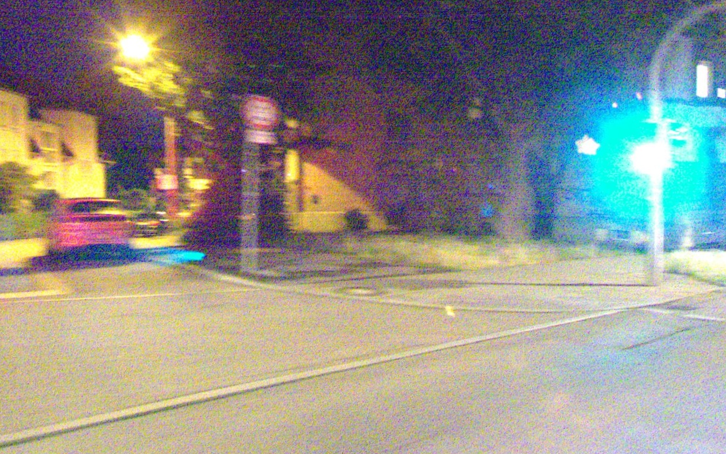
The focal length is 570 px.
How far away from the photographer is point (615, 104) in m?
20.9

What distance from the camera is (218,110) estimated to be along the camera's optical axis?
20456mm

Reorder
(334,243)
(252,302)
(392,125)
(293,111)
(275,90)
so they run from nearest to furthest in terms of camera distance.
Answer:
1. (252,302)
2. (334,243)
3. (275,90)
4. (293,111)
5. (392,125)

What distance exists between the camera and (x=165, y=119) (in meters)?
21.4

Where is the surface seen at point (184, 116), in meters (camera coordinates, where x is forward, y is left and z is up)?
(20.77, 6.65, 3.94)

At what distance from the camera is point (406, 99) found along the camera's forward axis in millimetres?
27183

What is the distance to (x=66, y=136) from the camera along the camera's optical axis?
138ft

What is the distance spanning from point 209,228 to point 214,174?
2583 mm

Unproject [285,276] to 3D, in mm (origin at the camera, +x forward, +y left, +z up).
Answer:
(10010, 1360, -840)

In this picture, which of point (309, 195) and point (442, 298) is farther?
point (309, 195)

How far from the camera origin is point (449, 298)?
8795 mm

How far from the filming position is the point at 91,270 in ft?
37.8

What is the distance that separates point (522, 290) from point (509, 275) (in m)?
1.76

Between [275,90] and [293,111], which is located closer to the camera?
[275,90]

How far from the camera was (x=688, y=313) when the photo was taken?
8.69 metres

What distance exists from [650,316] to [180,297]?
6.78 metres

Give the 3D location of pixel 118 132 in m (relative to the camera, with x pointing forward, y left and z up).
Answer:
(68.72, 30.24, 11.20)

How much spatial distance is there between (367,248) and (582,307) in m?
5.79

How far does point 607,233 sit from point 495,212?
490 cm

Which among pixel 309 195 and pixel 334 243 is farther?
pixel 309 195

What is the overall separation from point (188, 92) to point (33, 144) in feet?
74.6

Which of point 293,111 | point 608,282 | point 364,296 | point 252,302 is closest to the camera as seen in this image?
point 252,302

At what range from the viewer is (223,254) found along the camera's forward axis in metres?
13.6
